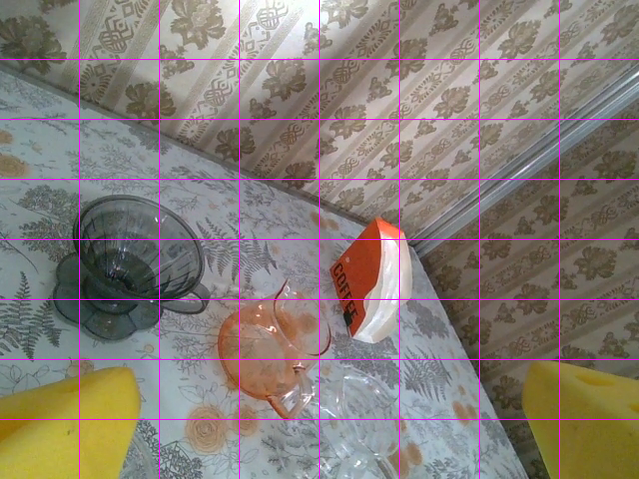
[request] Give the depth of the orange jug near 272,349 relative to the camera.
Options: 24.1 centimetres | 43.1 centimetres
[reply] 43.1 centimetres
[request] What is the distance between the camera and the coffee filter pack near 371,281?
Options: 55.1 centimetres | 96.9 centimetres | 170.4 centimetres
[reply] 55.1 centimetres
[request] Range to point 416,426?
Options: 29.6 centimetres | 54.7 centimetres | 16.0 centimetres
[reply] 54.7 centimetres
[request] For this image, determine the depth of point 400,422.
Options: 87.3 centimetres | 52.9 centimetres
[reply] 52.9 centimetres
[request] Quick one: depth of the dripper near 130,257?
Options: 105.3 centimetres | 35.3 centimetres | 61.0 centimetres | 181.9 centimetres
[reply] 35.3 centimetres
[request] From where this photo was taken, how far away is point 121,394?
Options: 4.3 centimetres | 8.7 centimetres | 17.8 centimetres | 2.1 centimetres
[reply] 8.7 centimetres
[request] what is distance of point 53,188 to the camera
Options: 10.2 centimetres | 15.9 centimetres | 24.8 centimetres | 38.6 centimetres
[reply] 38.6 centimetres
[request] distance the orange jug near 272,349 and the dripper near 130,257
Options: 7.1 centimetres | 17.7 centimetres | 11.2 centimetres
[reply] 17.7 centimetres
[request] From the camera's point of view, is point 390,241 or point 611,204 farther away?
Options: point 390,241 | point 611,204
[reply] point 611,204
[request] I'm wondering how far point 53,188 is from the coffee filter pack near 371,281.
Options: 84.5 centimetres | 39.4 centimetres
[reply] 39.4 centimetres
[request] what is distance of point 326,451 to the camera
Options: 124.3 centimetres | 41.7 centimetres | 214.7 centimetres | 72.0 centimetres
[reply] 41.7 centimetres
